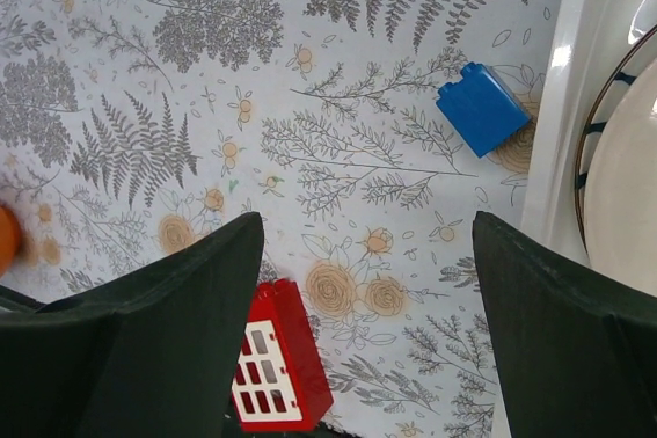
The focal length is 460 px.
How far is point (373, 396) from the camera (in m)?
0.323
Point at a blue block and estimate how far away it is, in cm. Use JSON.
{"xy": [480, 107], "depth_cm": 23.3}
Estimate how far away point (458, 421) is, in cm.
29.9
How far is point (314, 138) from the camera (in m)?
0.312
